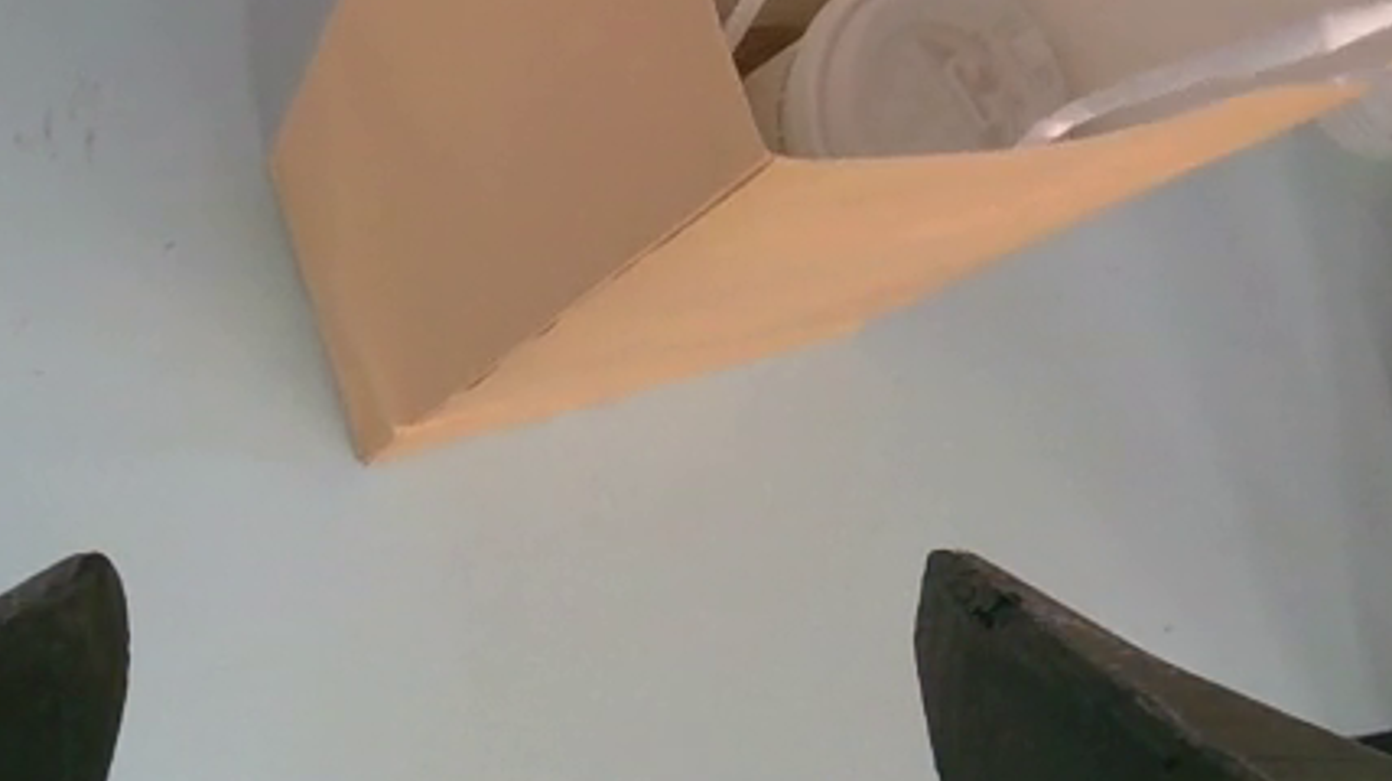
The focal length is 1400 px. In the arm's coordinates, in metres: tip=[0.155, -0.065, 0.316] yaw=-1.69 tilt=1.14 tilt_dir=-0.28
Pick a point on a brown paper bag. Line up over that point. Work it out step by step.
Brown paper bag: pixel (570, 248)
Where the gripper would land: (188, 688)
Error right in the picture ≈ 0.052 m
Error up in the picture ≈ 0.084 m
Picture right, in the arm's axes = (cos(yaw), sin(yaw)) = (cos(-1.69), sin(-1.69)) = (-0.119, -0.993)
Picture up, in the arm's axes = (-sin(yaw), cos(yaw)) = (0.993, -0.119)
Move = error right × picture right + error up × picture up = 0.052 × (-0.119, -0.993) + 0.084 × (0.993, -0.119) = (0.077, -0.062) m
Target = tip + move = (0.155, -0.065) + (0.077, -0.062) = (0.232, -0.127) m
Distance to move = √(0.077² + (-0.062)²) = 0.099 m
Lined up to begin with (within 0.02 m)? 0.099 ≥ 0.02, so no
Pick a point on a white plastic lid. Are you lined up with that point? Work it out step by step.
White plastic lid: pixel (925, 76)
Where the gripper would land: (188, 688)
Error right in the picture ≈ 0.184 m
Error up in the picture ≈ 0.171 m
Picture right, in the arm's axes = (cos(yaw), sin(yaw)) = (cos(-1.69), sin(-1.69)) = (-0.119, -0.993)
Picture up, in the arm's axes = (-sin(yaw), cos(yaw)) = (0.993, -0.119)
Move = error right × picture right + error up × picture up = 0.184 × (-0.119, -0.993) + 0.171 × (0.993, -0.119) = (0.148, -0.203) m
Target = tip + move = (0.155, -0.065) + (0.148, -0.203) = (0.303, -0.268) m
Distance to move = √(0.148² + (-0.203)²) = 0.251 m
Lined up (within 0.02 m)? 0.251 ≥ 0.02, so no
